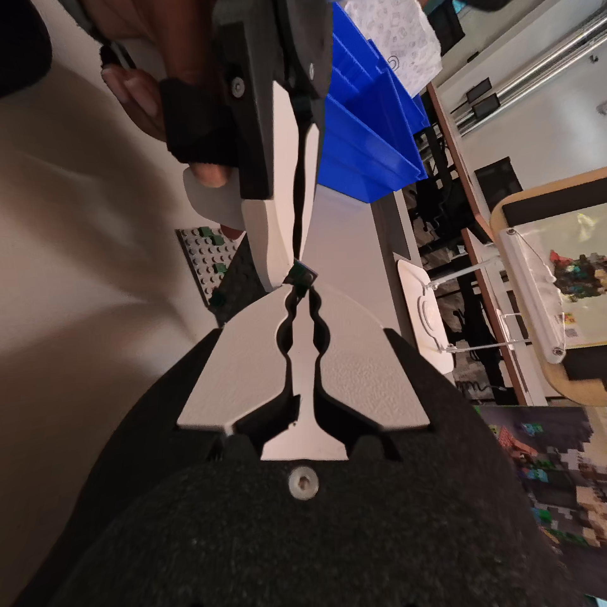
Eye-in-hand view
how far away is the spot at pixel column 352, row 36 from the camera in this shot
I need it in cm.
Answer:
Close to 36.9 cm.
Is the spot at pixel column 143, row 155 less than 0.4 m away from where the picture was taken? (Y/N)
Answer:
Y
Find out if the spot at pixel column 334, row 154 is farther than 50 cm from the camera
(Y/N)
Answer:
N
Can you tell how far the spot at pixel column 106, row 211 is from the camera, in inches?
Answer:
The spot at pixel column 106, row 211 sits about 6.6 in away.
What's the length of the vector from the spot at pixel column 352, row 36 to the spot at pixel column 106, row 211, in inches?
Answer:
It's about 17.0 in.
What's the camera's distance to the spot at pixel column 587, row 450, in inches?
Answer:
Maybe 12.3 in.
